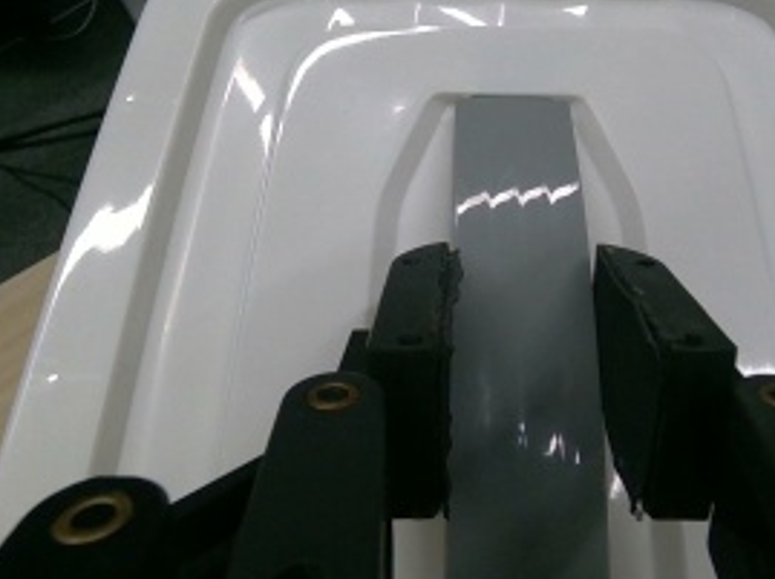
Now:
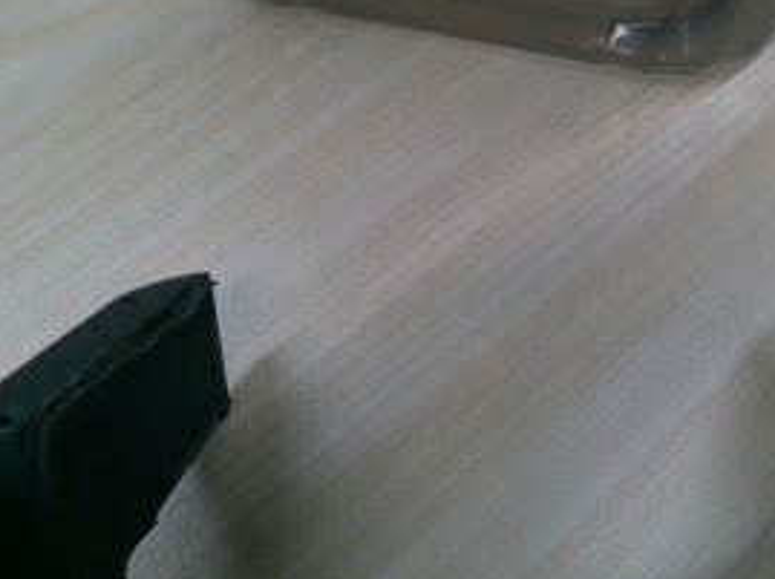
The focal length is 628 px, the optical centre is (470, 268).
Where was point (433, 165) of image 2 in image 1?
out of view
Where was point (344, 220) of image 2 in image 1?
out of view
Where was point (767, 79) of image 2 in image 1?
out of view
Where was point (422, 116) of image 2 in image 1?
out of view
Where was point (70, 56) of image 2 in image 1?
out of view
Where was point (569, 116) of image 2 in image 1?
out of view
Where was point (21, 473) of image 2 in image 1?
on the gripper
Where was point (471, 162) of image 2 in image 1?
out of view
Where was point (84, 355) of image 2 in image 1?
on the gripper
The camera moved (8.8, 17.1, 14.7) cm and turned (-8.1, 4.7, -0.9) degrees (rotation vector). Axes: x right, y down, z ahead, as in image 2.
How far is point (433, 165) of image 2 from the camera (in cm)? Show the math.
In image 1: out of view, so can't triangulate
Depth by eye ≈ 12.1 cm
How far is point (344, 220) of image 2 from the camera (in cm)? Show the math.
In image 1: out of view, so can't triangulate
Depth by eye ≈ 11.5 cm
